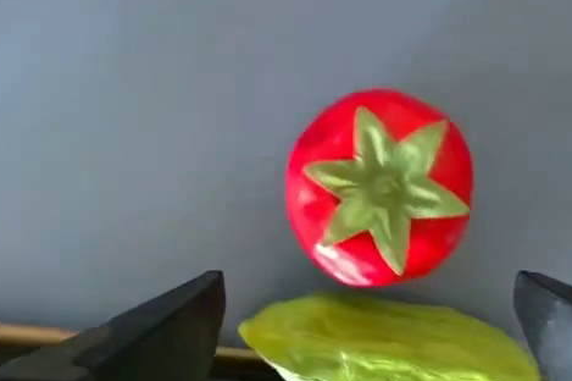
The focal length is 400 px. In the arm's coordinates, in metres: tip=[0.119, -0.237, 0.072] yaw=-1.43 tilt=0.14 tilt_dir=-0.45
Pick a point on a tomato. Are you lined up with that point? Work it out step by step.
Tomato: at (378, 188)
Going straight down, the gripper lands at: (367, 274)
Offset right in the image ~ 0.003 m
Offset up in the image ~ 0.026 m
Image right, in the arm's axes = (cos(yaw), sin(yaw)) = (cos(-1.43), sin(-1.43)) = (0.140, -0.990)
Image up, in the arm's axes = (-sin(yaw), cos(yaw)) = (0.990, 0.140)
Move = offset right * image right + offset up * image up = 0.003 * (0.140, -0.990) + 0.026 * (0.990, 0.140) = (0.026, 0.001) m
New position = tip + move = (0.119, -0.237) + (0.026, 0.001) = (0.145, -0.236) m
Distance to move = sqrt(0.026**2 + 0.001**2) = 0.026 m
Lined up (within 0.02 m)? 0.026 >= 0.02, so no
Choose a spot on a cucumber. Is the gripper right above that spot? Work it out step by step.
Cucumber: at (388, 358)
Going straight down, the gripper lands at: (367, 274)
Offset right in the image ~ 0.011 m
Offset up in the image ~ -0.041 m
Image right, in the arm's axes = (cos(yaw), sin(yaw)) = (cos(-1.43), sin(-1.43)) = (0.140, -0.990)
Image up, in the arm's axes = (-sin(yaw), cos(yaw)) = (0.990, 0.140)
Move = offset right * image right + offset up * image up = 0.011 * (0.140, -0.990) + (-0.041) * (0.990, 0.140) = (-0.039, -0.017) m
New position = tip + move = (0.119, -0.237) + (-0.039, -0.017) = (0.080, -0.254) m
Distance to move = sqrt((-0.039)**2 + (-0.017)**2) = 0.043 m
Lined up (within 0.02 m)? 0.043 >= 0.02, so no
